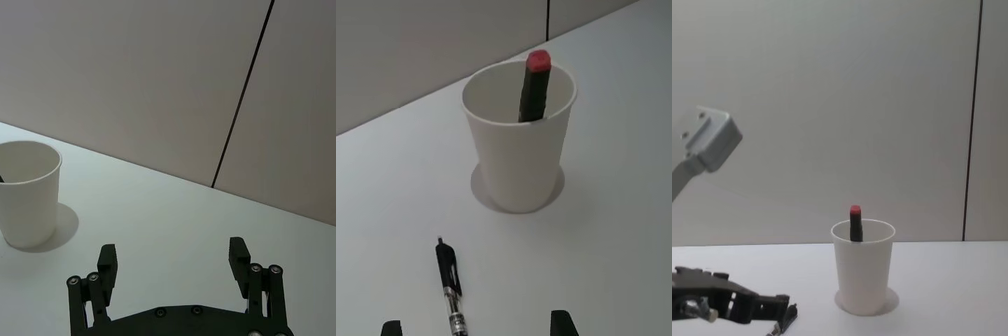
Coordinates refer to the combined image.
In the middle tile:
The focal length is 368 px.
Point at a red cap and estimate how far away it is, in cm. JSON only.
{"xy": [538, 60], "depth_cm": 21.1}
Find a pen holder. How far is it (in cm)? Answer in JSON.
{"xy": [520, 147], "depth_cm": 26.7}
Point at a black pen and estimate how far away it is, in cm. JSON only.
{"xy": [455, 321], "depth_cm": 27.0}
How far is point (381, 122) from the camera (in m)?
0.454
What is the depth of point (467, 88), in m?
0.278
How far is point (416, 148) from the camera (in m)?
0.415
